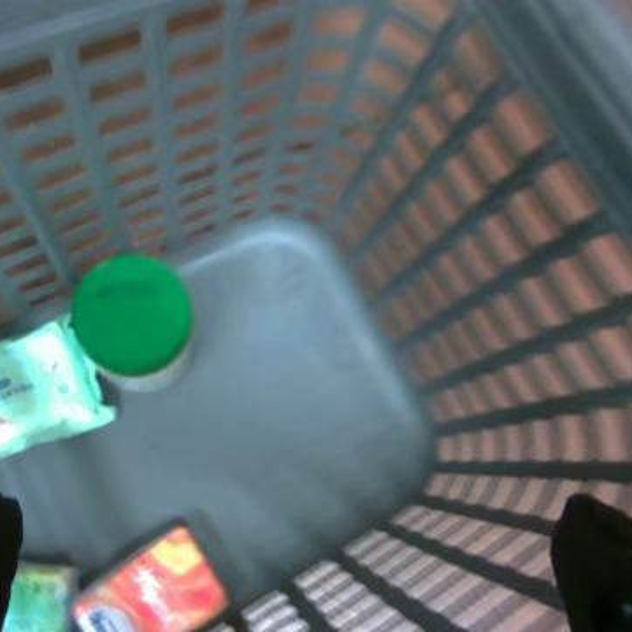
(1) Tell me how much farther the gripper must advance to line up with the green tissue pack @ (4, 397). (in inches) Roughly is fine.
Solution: 9 inches
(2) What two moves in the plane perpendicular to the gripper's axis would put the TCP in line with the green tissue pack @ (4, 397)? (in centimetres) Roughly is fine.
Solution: left 17 centimetres and down 13 centimetres
